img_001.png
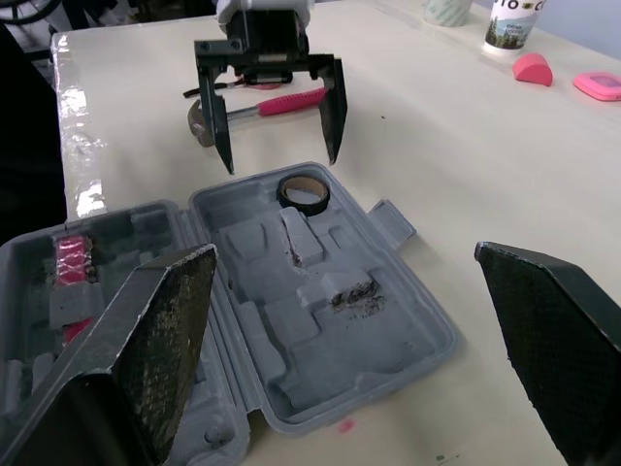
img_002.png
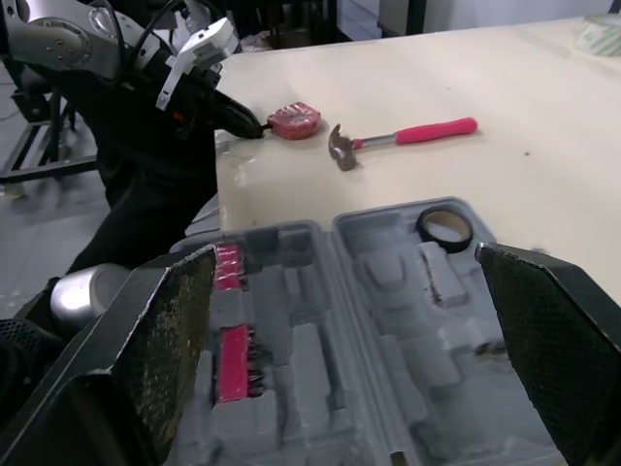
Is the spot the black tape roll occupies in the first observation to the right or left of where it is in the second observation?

Left

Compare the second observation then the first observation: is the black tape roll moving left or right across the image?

Left

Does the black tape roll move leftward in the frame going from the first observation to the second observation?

No

